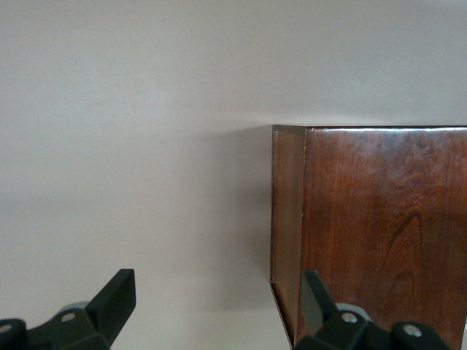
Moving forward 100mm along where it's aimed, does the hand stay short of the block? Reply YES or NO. YES
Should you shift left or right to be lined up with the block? right
